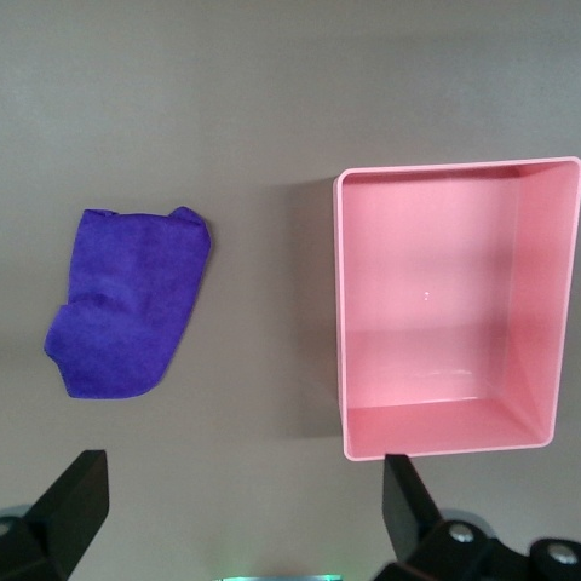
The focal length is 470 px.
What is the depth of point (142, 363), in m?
0.59
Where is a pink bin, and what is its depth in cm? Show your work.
Location: (454, 254)
Opposite edges: (458, 165), (465, 450)
Apparent size = √((465 − 458)² + (450 − 165)²) = 285 px
Actual size ≈ 32.9 cm
Depth = focal length × actual size ÷ apparent size = 470 × 32.9 ÷ 285 = 54.3 cm
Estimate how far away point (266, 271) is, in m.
0.57
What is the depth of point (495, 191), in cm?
55.1
